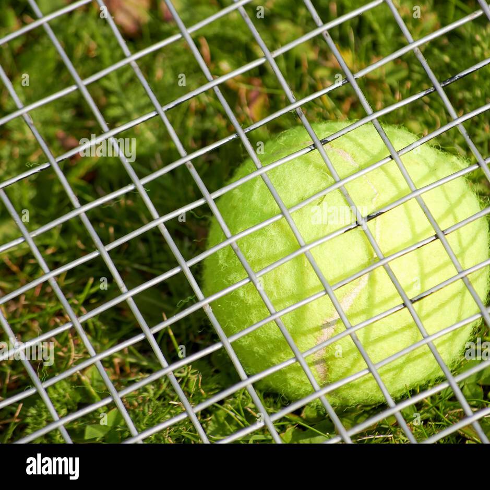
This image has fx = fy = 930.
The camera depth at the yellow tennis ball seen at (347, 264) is 20.5 cm.
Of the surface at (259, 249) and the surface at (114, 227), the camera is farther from the surface at (114, 227).
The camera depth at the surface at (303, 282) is 20.6 cm.
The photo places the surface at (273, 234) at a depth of 21.0 cm.
